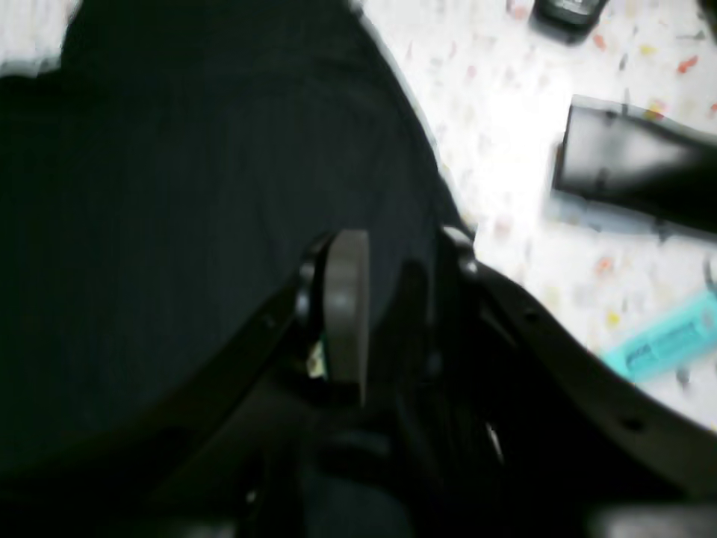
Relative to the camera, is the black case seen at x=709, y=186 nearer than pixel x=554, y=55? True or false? True
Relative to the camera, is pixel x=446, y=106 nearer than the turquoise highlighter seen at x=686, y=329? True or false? False
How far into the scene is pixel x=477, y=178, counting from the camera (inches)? The depth is 9.9 inches.
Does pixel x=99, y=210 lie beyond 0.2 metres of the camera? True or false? True
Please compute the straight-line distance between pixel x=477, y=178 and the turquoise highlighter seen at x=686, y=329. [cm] Approximately 14.5 centimetres.
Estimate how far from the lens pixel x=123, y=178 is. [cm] It's about 24.2 centimetres away.
